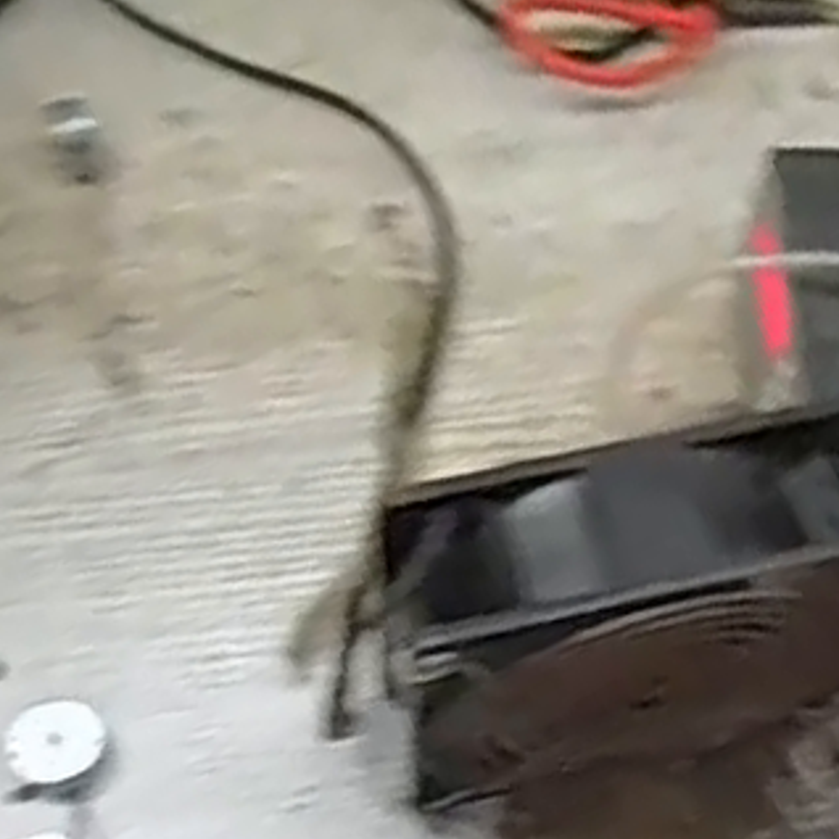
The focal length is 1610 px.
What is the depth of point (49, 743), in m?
0.439
